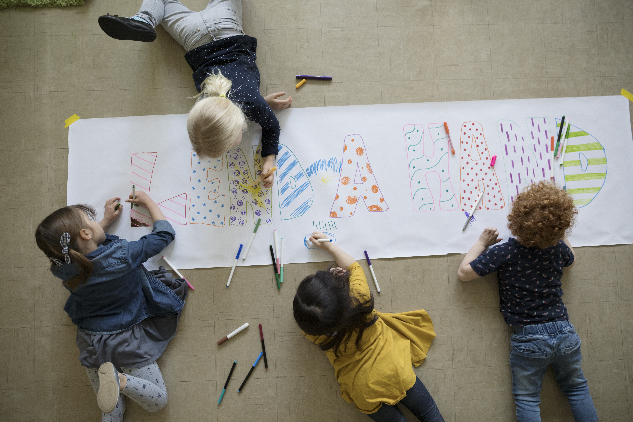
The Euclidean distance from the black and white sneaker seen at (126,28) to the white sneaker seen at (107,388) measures 3.7 feet.
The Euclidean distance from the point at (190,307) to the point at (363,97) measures 3.3 feet.
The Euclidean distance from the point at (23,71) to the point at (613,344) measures 7.9 feet.
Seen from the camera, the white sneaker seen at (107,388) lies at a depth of 4.1 feet.
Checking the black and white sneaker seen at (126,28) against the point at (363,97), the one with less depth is the black and white sneaker seen at (126,28).
